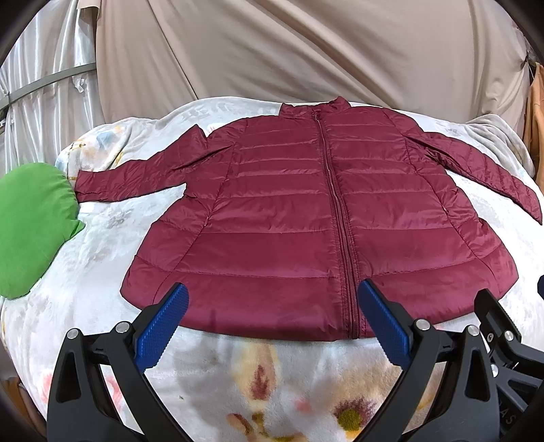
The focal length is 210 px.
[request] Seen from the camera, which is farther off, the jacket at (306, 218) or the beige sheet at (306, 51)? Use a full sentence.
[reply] Between the jacket at (306, 218) and the beige sheet at (306, 51), the object deeper in the scene is the beige sheet.
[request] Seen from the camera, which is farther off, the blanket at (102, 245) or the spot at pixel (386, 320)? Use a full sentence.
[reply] Between the blanket at (102, 245) and the spot at pixel (386, 320), the object deeper in the scene is the blanket at (102, 245).
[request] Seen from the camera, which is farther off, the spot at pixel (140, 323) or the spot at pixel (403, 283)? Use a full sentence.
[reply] Between the spot at pixel (140, 323) and the spot at pixel (403, 283), the object deeper in the scene is the spot at pixel (403, 283).
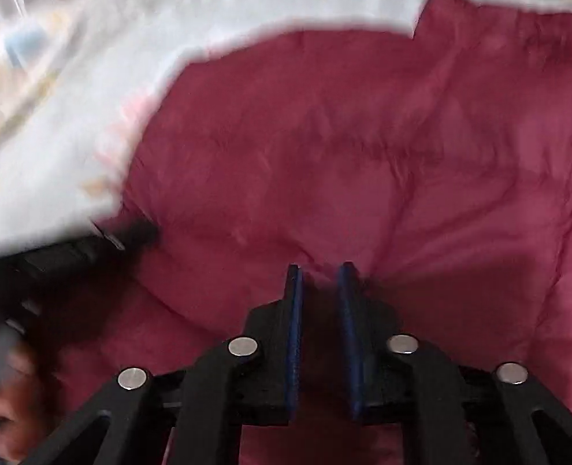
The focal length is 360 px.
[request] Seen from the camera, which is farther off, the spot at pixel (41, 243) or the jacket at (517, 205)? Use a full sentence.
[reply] Between the spot at pixel (41, 243) and the jacket at (517, 205), the object deeper in the scene is the jacket at (517, 205).
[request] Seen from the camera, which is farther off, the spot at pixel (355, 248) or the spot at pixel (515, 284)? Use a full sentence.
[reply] Between the spot at pixel (355, 248) and the spot at pixel (515, 284), the object deeper in the scene is the spot at pixel (355, 248).
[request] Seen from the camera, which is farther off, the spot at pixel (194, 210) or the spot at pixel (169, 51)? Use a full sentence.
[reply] Between the spot at pixel (194, 210) and the spot at pixel (169, 51), the object deeper in the scene is the spot at pixel (169, 51).
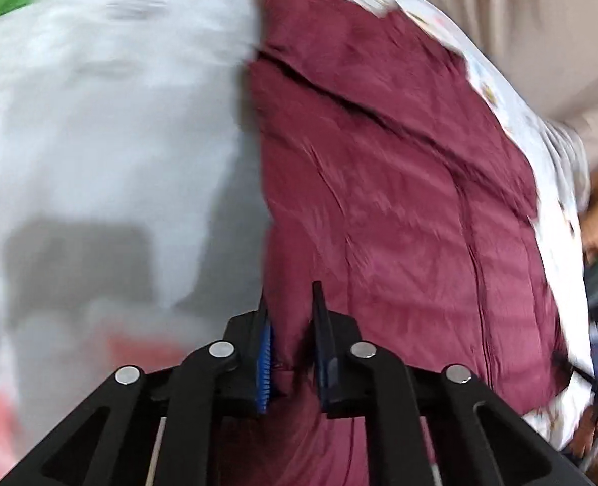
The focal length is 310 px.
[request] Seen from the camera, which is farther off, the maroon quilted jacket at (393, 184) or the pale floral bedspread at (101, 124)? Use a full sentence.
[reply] Between the maroon quilted jacket at (393, 184) and the pale floral bedspread at (101, 124), the object deeper in the scene is the maroon quilted jacket.
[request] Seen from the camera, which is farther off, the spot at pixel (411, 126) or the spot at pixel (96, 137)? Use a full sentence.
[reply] Between the spot at pixel (411, 126) and the spot at pixel (96, 137), the object deeper in the scene is the spot at pixel (411, 126).
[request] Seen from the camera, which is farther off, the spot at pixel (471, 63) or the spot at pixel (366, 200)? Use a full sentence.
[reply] Between the spot at pixel (471, 63) and the spot at pixel (366, 200), the object deeper in the scene is the spot at pixel (471, 63).
